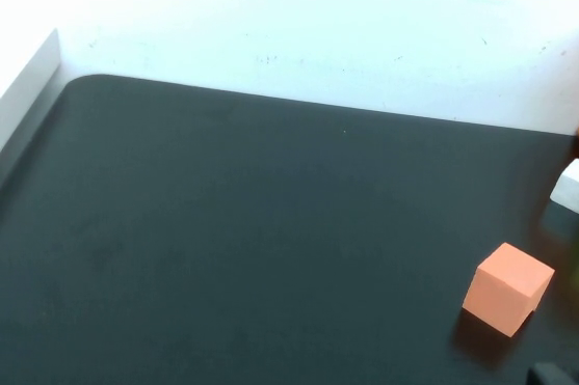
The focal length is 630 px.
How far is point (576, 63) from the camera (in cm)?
60.6
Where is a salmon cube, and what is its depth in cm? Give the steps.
Pixel: (508, 289)
Edges: (486, 323), (526, 254)
Span in pixels = sqrt((526 - 486)^2 + (323 - 254)^2) = 80 px
Actual span: about 5.2 cm
Depth = focal length * actual span / span in pixels = 630 * 5.2 / 80 = 41.0 cm
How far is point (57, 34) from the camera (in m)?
0.569
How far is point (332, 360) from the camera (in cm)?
36.6
